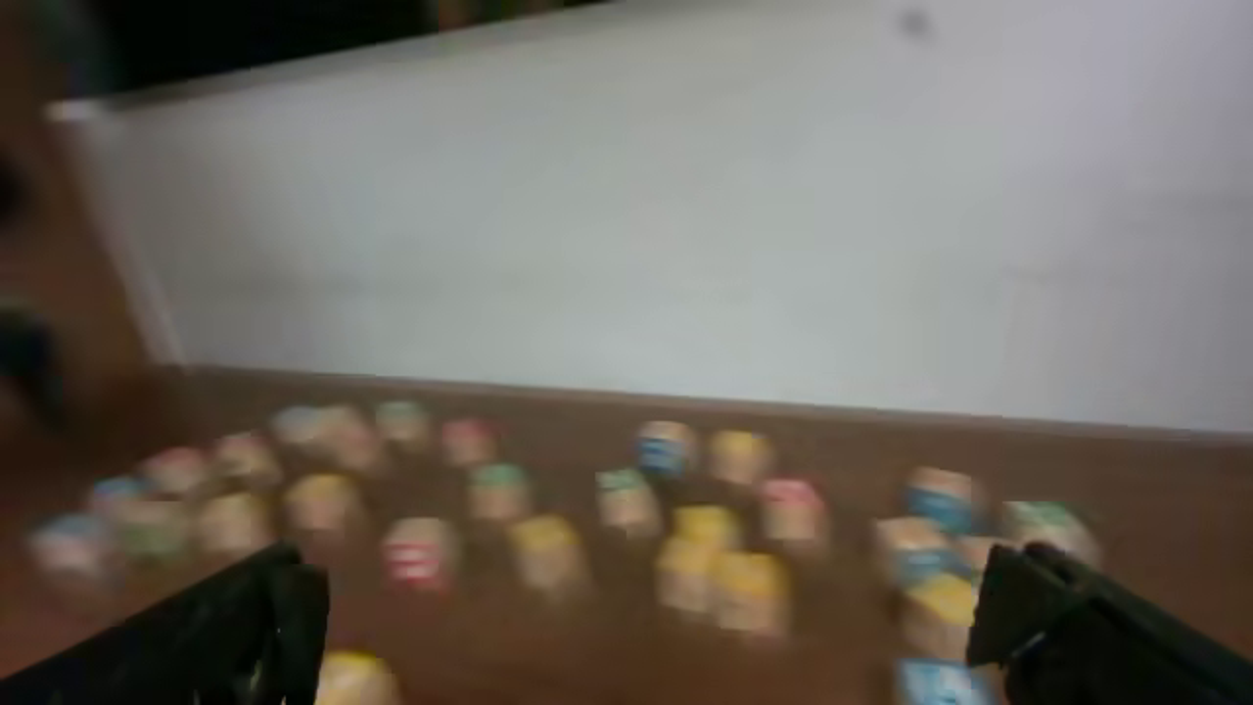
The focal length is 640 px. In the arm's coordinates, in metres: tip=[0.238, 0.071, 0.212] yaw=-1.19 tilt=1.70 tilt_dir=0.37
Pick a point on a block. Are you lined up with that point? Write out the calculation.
Block: at (942, 498)
Spot straight below the gripper: below the image
Gap right in the image ≈ 0.196 m
Gap up in the image ≈ 0.301 m
Image right, in the arm's axes = (cos(yaw), sin(yaw)) = (cos(-1.19), sin(-1.19)) = (0.372, -0.928)
Image up, in the arm's axes = (-sin(yaw), cos(yaw)) = (0.928, 0.372)
Move = gap right × image right + gap up × image up = 0.196 × (0.372, -0.928) + 0.301 × (0.928, 0.372) = (0.352, -0.070) m
New position = tip + move = (0.238, 0.071) + (0.352, -0.070) = (0.590, 0.001) m
Length of the move = √(0.352² + (-0.070)²) = 0.359 m
Lined up (within 0.02 m)? 0.359 ≥ 0.02, so no
